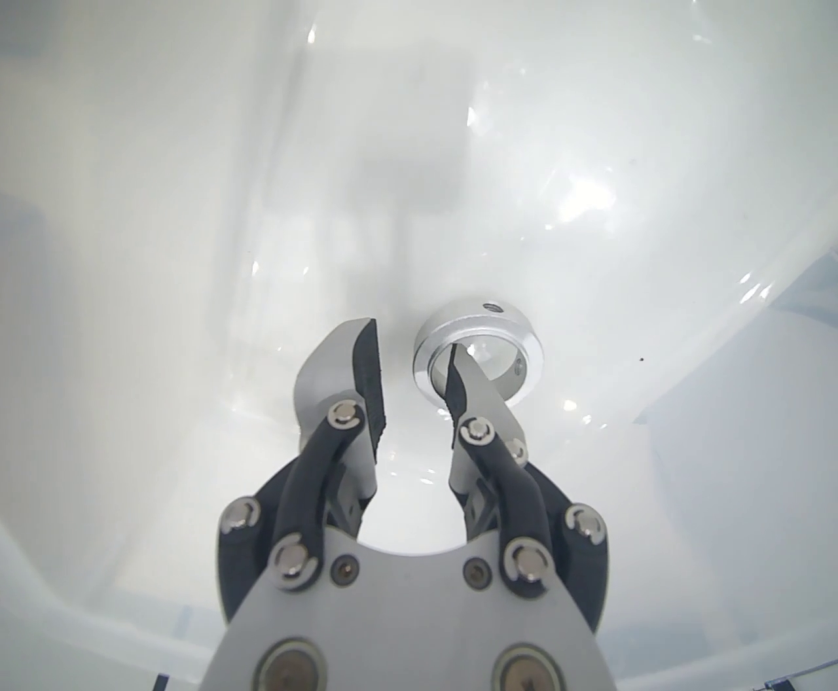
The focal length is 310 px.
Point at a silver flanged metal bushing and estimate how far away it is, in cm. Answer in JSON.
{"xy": [469, 322], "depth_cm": 11.6}
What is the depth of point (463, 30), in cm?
7.4
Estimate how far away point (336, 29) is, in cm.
7.3
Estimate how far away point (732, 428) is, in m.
0.19
